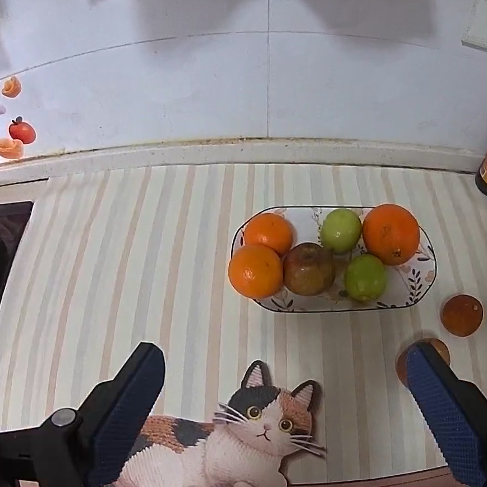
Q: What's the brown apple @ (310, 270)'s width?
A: 6.1 centimeters
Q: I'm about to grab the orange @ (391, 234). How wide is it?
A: 7.9 centimeters
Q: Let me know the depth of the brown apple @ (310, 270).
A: 39.2 centimeters
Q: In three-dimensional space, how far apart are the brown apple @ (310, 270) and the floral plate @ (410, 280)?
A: 15.3 centimeters
